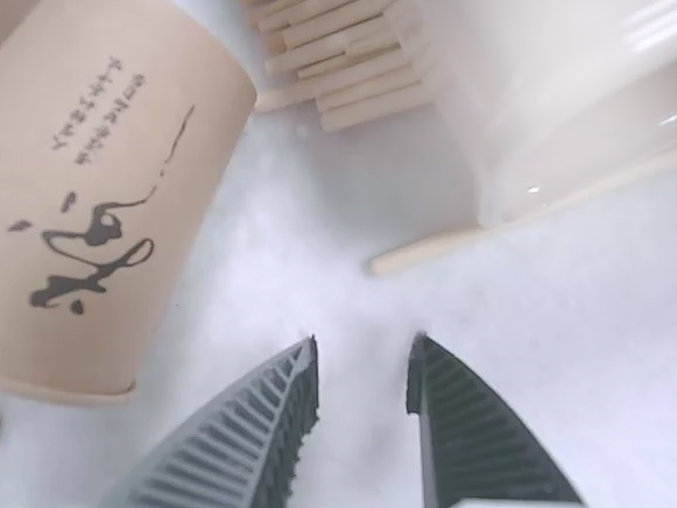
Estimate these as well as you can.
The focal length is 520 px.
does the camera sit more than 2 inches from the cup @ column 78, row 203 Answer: yes
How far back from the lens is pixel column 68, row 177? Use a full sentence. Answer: The estimated depth of pixel column 68, row 177 from the camera is 4.3 inches.
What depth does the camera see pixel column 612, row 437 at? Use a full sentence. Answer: From where the picture was taken, pixel column 612, row 437 is about 4.9 inches away.
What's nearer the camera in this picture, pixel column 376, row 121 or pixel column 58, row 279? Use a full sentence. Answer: In this photo, of pixel column 376, row 121 and pixel column 58, row 279, the one closer to the camera is pixel column 58, row 279.
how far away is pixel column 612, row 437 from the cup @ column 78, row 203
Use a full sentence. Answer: In the real scene, the cup @ column 78, row 203 and pixel column 612, row 437 are separated by 5.2 inches, point to point.
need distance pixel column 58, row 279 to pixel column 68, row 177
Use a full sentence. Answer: The Euclidean distance from pixel column 58, row 279 to pixel column 68, row 177 measures 0.8 inches.
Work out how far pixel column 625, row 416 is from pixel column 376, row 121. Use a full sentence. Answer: The direct distance between pixel column 625, row 416 and pixel column 376, row 121 works out to 3.9 inches.
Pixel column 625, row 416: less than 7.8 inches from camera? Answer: yes
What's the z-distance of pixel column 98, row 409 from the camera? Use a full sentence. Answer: Pixel column 98, row 409 is at a depth of 6.2 inches.
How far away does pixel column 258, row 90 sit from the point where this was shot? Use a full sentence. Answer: As far as I can tell, pixel column 258, row 90 is 6.3 inches from the camera.
